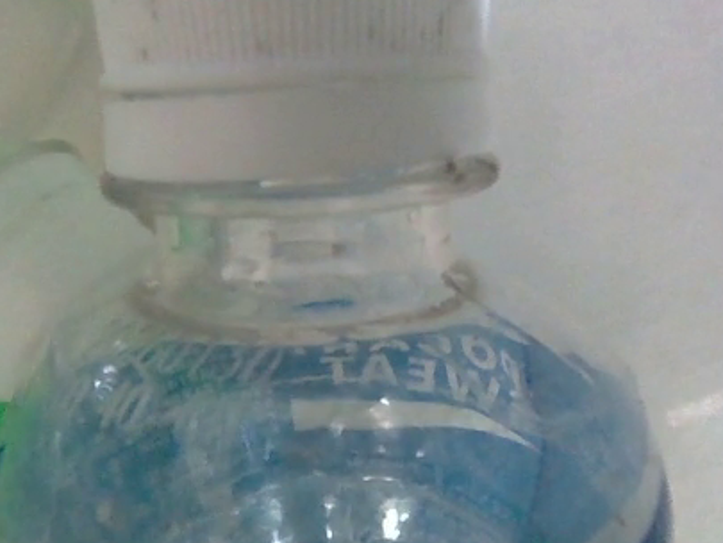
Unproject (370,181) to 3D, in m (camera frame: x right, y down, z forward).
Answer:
(0.001, -0.009, 0.076)

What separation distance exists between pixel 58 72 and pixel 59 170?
0.125 ft

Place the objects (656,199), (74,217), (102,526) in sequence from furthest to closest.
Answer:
1. (656,199)
2. (74,217)
3. (102,526)

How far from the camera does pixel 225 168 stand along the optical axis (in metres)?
0.07

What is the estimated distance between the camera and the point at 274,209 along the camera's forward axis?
74mm

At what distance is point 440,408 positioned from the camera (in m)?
0.07

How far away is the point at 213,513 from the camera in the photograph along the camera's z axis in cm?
5.8

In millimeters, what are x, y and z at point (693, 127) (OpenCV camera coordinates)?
(47, -20, 104)

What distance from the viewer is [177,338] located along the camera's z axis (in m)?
0.07

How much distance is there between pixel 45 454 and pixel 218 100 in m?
0.04

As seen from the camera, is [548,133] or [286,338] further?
[548,133]

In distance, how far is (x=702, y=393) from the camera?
0.366 ft

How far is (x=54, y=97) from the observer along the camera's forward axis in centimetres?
11.5

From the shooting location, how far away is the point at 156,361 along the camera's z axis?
0.228ft

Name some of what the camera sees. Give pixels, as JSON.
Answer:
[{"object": "clear bumpy bottle", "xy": [325, 511]}]

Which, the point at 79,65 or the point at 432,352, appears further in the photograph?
the point at 79,65

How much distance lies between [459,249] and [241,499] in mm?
63
